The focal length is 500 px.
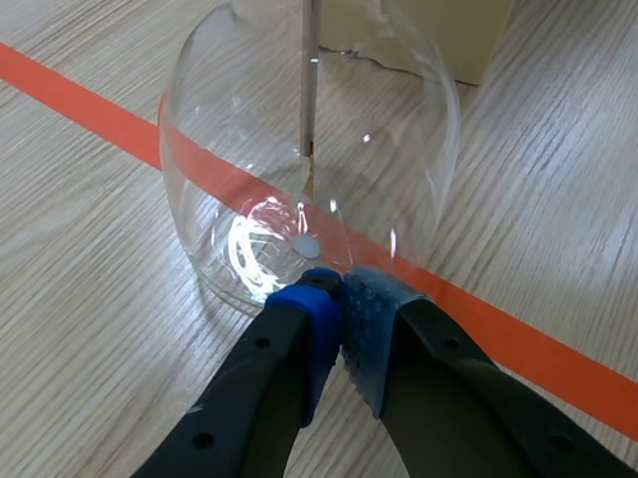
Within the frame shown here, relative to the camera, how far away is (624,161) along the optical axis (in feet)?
0.767

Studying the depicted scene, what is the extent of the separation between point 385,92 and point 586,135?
9.7 cm

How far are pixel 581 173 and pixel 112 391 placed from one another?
214 mm

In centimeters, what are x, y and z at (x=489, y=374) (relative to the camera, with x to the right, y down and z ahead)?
(2.7, 2.2, 8.0)

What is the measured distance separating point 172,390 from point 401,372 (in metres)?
0.100

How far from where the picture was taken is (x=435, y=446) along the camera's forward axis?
0.087 meters

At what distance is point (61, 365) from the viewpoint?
0.173 m

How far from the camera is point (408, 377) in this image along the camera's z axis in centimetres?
9.6

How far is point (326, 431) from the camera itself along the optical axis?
0.163 m

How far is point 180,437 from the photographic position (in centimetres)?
6.5

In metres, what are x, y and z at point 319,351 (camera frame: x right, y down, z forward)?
(0.000, 0.025, 0.109)

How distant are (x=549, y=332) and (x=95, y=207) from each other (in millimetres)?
189

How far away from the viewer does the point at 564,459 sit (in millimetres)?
62

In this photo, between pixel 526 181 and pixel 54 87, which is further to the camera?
pixel 54 87

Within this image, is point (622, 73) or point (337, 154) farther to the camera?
point (622, 73)

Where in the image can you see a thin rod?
[308,74]

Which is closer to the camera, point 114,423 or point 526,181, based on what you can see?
point 114,423

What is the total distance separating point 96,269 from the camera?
7.69 inches
